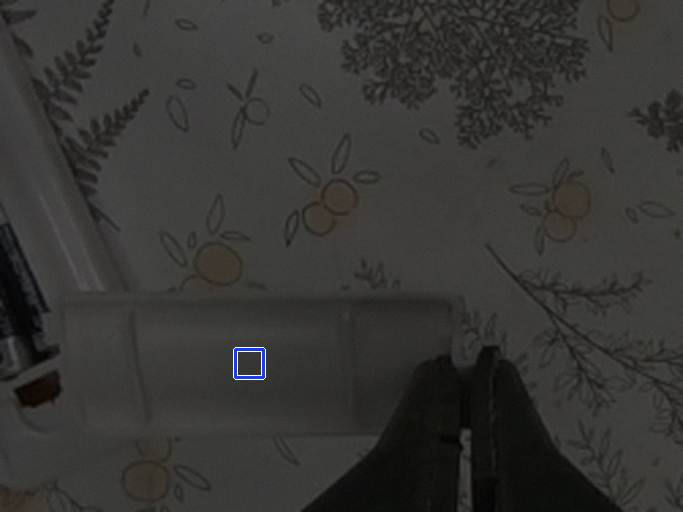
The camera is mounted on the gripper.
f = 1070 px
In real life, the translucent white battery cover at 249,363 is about 50 millimetres long.
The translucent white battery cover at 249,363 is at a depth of 148 millimetres.
